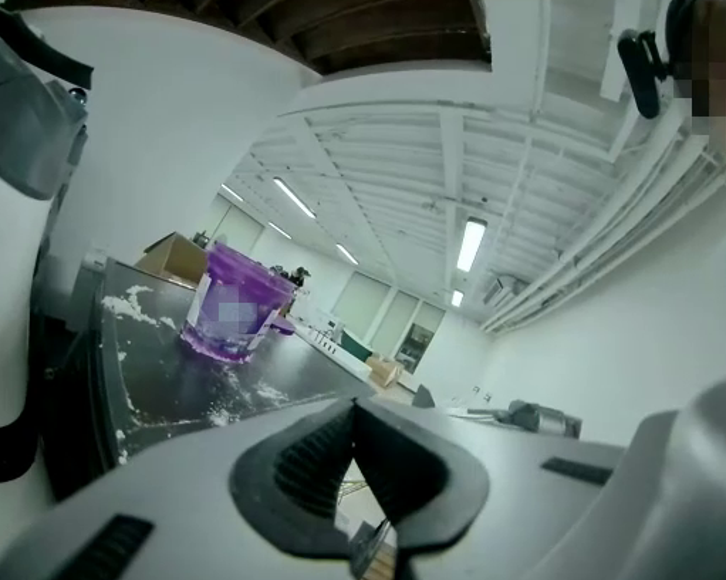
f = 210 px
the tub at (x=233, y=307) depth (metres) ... 0.29
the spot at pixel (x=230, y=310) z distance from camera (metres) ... 0.29
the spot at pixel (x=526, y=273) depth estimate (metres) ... 2.59
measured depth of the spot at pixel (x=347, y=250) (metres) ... 4.55
